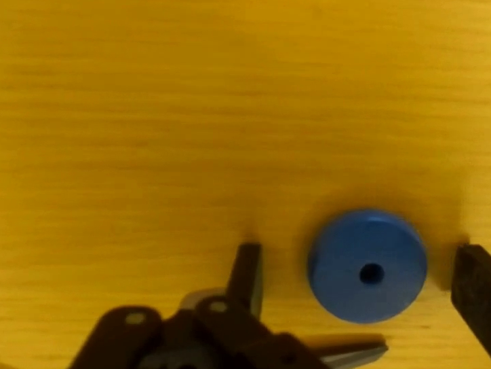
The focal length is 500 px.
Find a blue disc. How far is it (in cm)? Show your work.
Pixel: (369, 300)
Edge pixels: (307, 266), (426, 266)
Size in the image = 426 − 307 = 119 px
Actual size ≈ 3.7 cm
Distance = focal length × actual size ÷ size in the image = 500 × 3.7 ÷ 119 = 15.5 cm
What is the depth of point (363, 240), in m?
0.153
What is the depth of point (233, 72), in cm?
14.2
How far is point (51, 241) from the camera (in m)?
0.156
